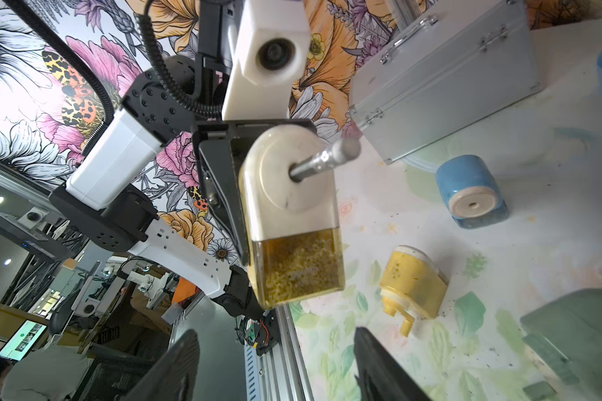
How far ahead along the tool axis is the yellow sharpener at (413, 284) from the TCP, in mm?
151
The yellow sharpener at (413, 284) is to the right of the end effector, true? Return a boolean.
True
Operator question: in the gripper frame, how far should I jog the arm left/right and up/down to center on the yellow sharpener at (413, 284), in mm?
right: 171, then down: 116
